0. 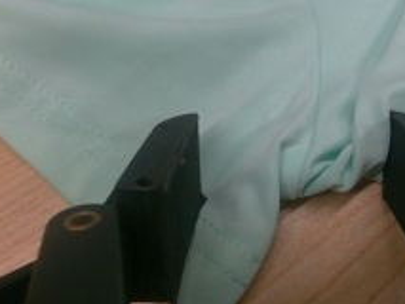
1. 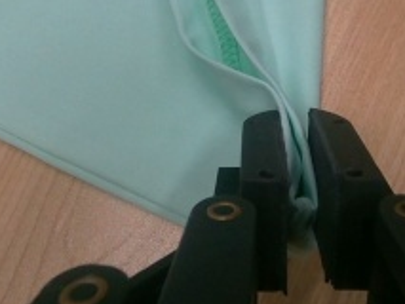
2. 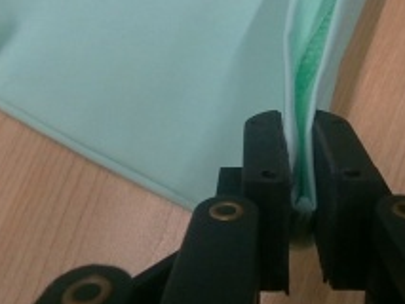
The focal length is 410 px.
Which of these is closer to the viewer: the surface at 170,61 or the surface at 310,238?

The surface at 310,238.

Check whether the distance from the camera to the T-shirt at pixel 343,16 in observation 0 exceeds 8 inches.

No.

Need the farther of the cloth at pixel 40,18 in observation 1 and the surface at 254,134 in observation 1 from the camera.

The cloth at pixel 40,18 in observation 1.

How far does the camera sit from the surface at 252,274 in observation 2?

2.3 inches.

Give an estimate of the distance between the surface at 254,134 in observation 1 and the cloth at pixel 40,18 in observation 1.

3.3 inches.

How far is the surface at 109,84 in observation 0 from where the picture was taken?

4.1 inches.

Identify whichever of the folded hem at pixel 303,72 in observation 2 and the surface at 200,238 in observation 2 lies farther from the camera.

The folded hem at pixel 303,72 in observation 2.

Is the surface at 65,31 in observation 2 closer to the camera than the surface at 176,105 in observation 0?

No.

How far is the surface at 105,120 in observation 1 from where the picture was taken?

4.4 inches.

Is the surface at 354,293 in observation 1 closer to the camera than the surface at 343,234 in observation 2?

No.

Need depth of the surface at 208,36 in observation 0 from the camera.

3.9 inches.

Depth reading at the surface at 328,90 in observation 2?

4.6 inches.

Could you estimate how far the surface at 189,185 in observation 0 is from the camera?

3.3 inches.

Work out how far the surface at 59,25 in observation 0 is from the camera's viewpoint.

4.1 inches.

